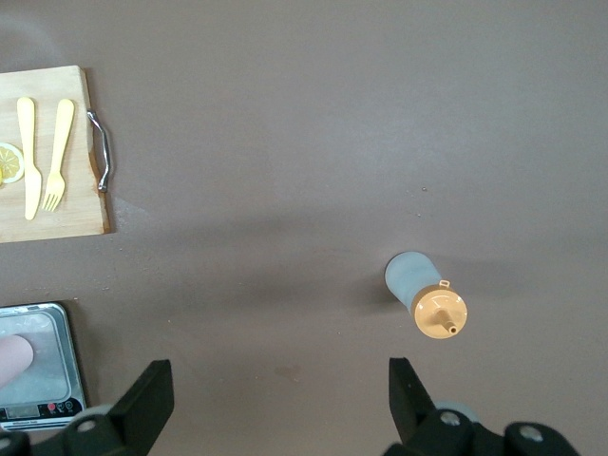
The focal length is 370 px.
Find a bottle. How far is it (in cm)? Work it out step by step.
Location: (438, 309)
Edge pixels: (408, 309), (445, 280)
Apparent size = √((445 - 408)² + (309 - 280)²) = 47 px
True size ≈ 4.9 cm
Distance from the camera = focal length · true size / apparent size = 370 · 4.9 / 47 = 38.6 cm
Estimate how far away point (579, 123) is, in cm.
48.4
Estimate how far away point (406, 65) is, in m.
0.490
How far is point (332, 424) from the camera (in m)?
0.570
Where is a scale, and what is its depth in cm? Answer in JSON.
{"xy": [43, 399], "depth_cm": 55.7}
